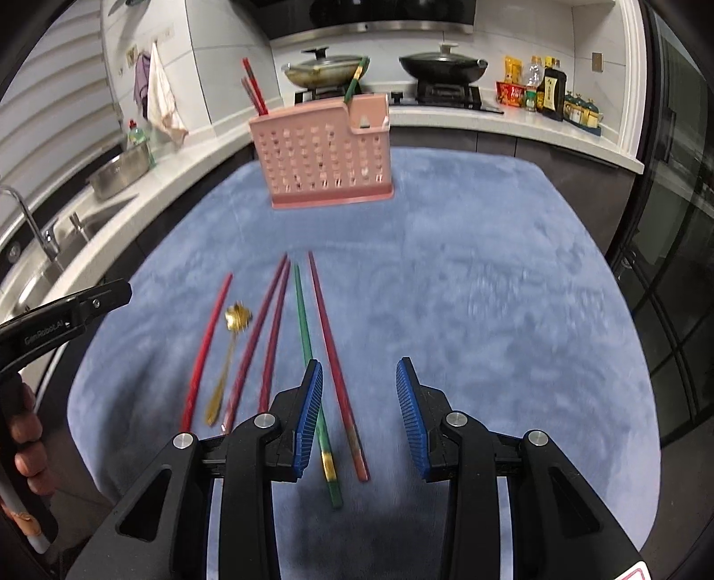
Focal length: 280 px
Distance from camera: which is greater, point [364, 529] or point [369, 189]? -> The more distant is point [369, 189].
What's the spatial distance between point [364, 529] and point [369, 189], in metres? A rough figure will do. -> Roughly 0.38 m.
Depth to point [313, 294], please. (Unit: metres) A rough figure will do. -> About 0.27 m from the camera.
